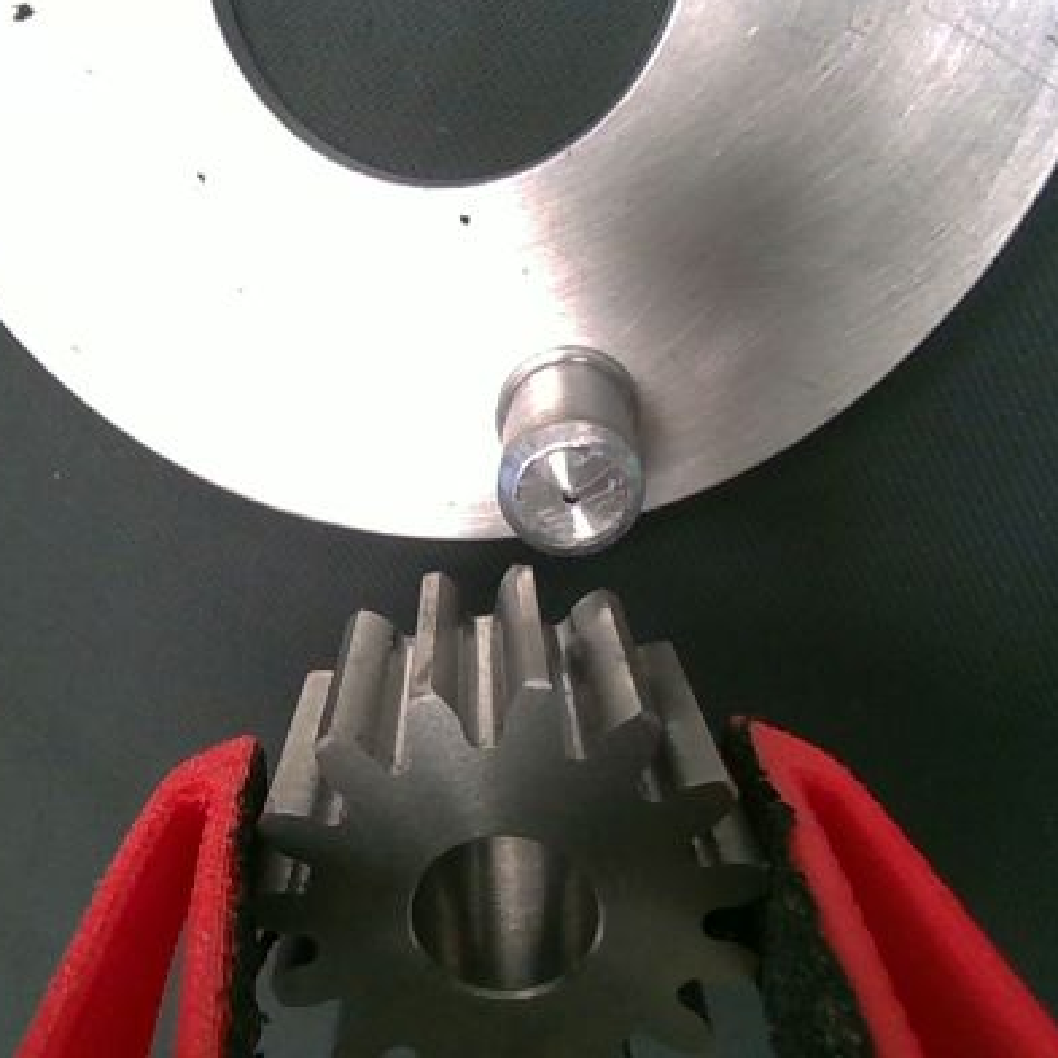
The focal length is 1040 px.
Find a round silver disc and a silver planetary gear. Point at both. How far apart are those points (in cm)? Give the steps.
Round silver disc: at (857, 98), depth ≈ 10.7 cm
Silver planetary gear: at (504, 830), depth ≈ 8.0 cm
Difference across the image ≈ 7.8 cm
Depth difference = 10.7 − 8.0 = 2.7 cm
Total distance = √(difference across the image² + depth difference²) = √(7.8² + 2.7²) = 8.3 cm
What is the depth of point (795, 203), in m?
0.11
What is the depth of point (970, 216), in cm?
10.9
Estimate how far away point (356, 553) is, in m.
0.14
